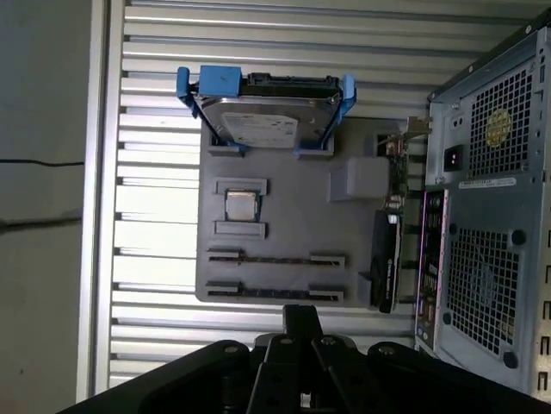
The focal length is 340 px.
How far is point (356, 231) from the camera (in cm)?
37.0
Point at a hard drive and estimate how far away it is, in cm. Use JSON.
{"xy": [255, 109], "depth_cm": 24.1}
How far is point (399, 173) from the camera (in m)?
0.306
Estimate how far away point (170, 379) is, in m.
0.089
